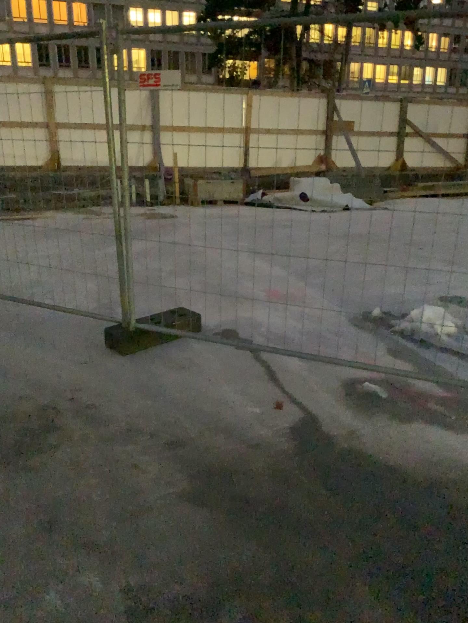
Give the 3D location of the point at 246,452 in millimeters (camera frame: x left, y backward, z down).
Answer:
(-62, -2408, 692)

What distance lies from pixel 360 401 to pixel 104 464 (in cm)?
142

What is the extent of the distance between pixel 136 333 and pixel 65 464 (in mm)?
1386

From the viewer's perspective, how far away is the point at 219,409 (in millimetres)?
2777

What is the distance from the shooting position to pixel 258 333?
3363mm

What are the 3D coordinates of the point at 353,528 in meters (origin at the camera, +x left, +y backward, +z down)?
(-0.46, -1.95, 0.85)

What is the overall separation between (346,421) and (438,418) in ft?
1.62

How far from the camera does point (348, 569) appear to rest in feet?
5.83

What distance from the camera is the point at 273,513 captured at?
203cm

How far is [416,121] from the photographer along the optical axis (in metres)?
2.50

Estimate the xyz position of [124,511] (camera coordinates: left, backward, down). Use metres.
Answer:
(0.43, -2.02, 0.81)

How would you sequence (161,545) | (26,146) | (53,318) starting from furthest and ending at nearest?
(53,318) → (26,146) → (161,545)

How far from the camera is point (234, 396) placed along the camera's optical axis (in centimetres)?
290

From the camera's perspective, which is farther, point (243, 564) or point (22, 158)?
point (22, 158)

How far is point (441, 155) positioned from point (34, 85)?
2.50 metres

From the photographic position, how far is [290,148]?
276 cm

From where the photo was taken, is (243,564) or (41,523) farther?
(41,523)

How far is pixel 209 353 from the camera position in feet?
11.3

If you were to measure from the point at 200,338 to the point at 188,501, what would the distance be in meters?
1.64

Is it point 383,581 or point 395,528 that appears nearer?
point 383,581

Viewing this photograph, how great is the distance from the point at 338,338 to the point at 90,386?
1.66 meters

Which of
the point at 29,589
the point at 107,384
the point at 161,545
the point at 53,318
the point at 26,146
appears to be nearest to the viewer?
the point at 29,589

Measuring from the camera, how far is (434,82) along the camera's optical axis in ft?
7.94
